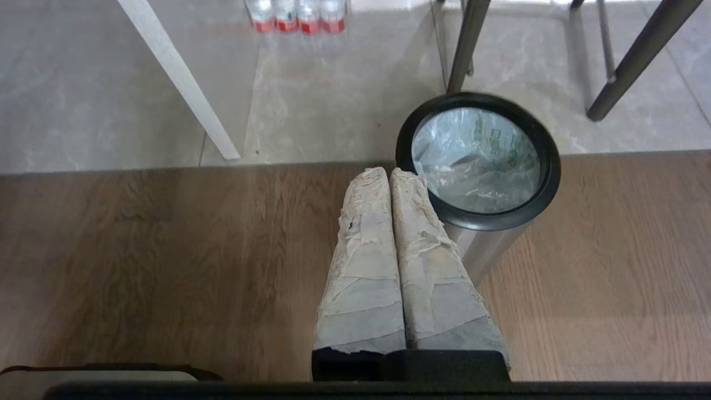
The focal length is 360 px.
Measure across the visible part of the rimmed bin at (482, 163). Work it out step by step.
Physical size ~ 21.0 cm
Edges: (439, 97), (525, 229)
Apparent size = sqrt((525 - 439)**2 + (229 - 97)**2) = 158 px
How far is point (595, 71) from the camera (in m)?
0.937
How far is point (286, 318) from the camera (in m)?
0.691
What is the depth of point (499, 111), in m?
0.502
